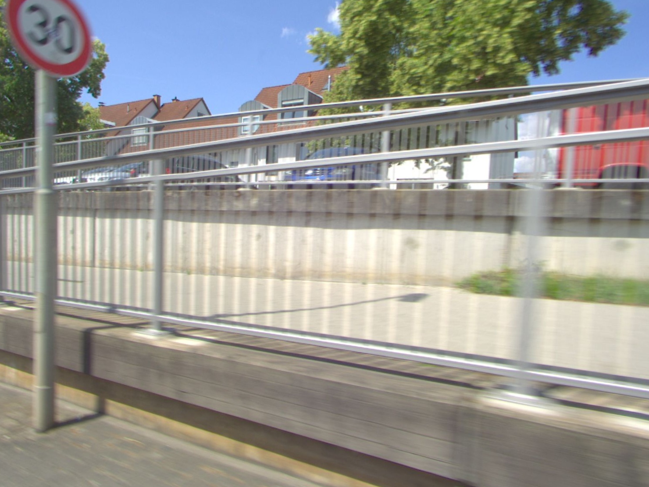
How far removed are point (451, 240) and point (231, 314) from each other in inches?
134

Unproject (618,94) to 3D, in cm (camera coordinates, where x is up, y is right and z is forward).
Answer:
(56, 116, 178)

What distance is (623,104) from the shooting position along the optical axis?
70.5 inches

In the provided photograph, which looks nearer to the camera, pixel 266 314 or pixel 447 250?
pixel 266 314

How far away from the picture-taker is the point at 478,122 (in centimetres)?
207

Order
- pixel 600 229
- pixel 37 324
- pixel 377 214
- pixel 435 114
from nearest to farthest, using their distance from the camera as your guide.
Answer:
pixel 435 114 → pixel 37 324 → pixel 600 229 → pixel 377 214

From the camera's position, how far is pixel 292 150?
6.99 metres

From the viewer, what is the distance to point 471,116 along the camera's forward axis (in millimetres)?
2029

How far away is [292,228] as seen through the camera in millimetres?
7016

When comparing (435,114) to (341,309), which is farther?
(341,309)

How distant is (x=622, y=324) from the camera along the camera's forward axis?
157 inches

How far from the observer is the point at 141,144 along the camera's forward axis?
8.55 meters

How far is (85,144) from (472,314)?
8838 millimetres

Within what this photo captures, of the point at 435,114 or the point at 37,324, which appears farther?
the point at 37,324

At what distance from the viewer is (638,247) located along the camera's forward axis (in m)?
5.39

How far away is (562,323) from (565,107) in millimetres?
2762

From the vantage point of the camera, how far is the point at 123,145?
880 cm

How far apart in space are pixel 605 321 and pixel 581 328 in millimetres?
458

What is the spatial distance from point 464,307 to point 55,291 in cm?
383

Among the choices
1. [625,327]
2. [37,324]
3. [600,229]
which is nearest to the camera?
[37,324]

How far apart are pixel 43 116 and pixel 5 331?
6.96 feet

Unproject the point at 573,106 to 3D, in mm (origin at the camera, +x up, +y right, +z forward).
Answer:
(536, 1010, 1821)

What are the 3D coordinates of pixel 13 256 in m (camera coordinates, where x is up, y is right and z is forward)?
(-0.12, -3.09, 4.11)
